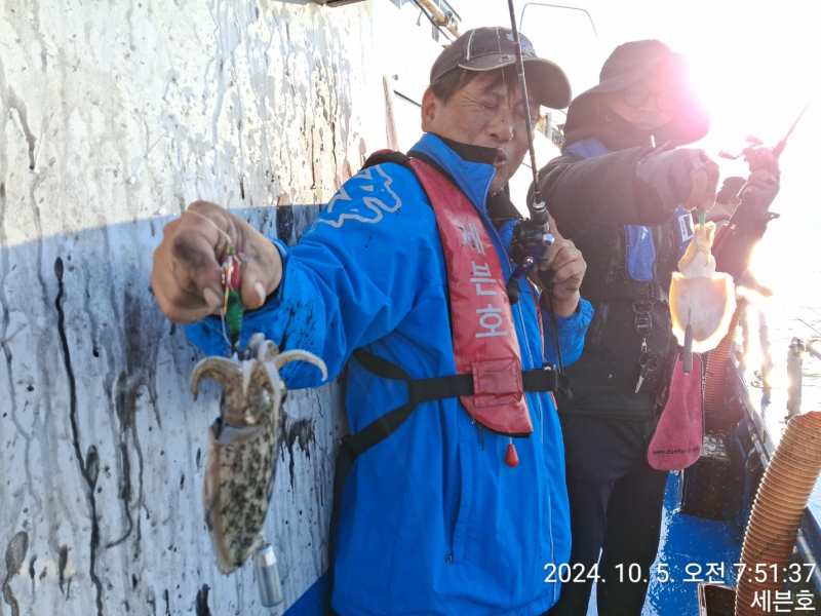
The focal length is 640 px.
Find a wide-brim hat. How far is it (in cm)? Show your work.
Pixel: (634, 71)
Edge pixels: (599, 77), (708, 112)
Size in pixels = √((708 − 599)² + (112 − 77)²) = 114 px
True size ≈ 26.0 cm
Depth = focal length × true size / size in pixels = 640 × 26.0 / 114 = 146.0 cm
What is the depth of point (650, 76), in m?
1.39
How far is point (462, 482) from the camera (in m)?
0.90
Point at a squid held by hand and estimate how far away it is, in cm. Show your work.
Pixel: (244, 445)
Edge pixels: (226, 574), (259, 334)
Size in pixels = √((259 − 226)² + (574 − 334)²) = 242 px
True size ≈ 22.2 cm
Depth = focal length × true size / size in pixels = 640 × 22.2 / 242 = 58.7 cm
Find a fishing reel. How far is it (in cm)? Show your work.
Pixel: (529, 247)
Edge pixels: (513, 304), (542, 201)
Size in pixels = √((542 − 513)² + (304 − 201)²) = 107 px
True size ≈ 17.0 cm
Depth = focal length × true size / size in pixels = 640 × 17.0 / 107 = 101.7 cm
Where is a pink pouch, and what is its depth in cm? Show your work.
Pixel: (679, 421)
Edge pixels: (668, 469), (695, 353)
Size in pixels = √((695 − 668)² + (469 − 353)²) = 119 px
True size ≈ 24.9 cm
Depth = focal length × true size / size in pixels = 640 × 24.9 / 119 = 133.9 cm
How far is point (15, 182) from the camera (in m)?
0.61
